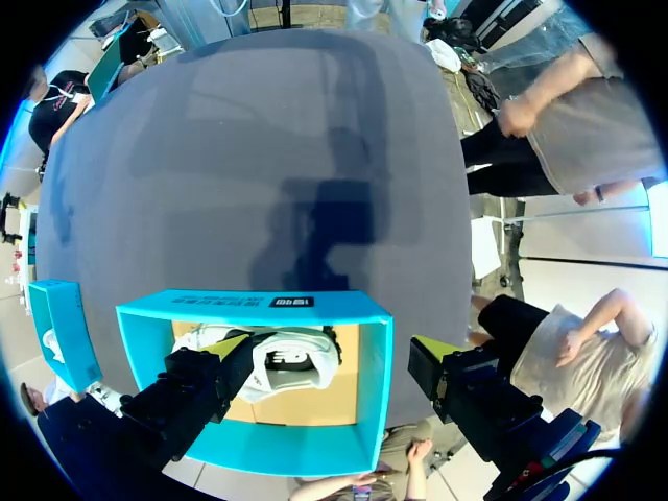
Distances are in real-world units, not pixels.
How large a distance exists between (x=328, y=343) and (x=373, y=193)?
9.78 inches

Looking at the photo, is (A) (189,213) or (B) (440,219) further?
(B) (440,219)

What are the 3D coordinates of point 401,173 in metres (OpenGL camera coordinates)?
(0.123, 0.146, -0.363)

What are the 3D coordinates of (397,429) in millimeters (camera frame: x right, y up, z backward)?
(153, -412, -385)

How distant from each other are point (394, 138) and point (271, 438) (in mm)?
622

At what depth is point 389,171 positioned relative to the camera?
361 mm

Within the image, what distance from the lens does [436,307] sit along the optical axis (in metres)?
0.376

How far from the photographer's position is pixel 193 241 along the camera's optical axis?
333 millimetres

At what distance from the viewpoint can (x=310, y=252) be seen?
352 millimetres

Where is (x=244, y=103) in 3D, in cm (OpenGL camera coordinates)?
(-17.1, 29.6, -33.2)

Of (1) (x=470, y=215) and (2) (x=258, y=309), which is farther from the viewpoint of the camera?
(1) (x=470, y=215)

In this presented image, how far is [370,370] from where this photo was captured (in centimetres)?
28.8

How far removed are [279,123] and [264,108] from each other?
52 mm

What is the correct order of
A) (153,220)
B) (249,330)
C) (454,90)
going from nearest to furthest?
(249,330) → (153,220) → (454,90)

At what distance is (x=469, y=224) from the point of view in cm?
38.0

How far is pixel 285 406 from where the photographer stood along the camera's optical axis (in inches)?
13.77

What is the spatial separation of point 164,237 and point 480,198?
5.338 ft

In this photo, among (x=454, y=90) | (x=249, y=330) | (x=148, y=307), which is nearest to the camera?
(x=148, y=307)

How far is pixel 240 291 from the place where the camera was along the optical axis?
1.119 ft

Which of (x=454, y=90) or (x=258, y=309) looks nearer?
(x=258, y=309)

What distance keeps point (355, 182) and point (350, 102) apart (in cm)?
17.0

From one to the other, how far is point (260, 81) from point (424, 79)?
37.1cm

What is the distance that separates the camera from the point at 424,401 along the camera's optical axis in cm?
38.3
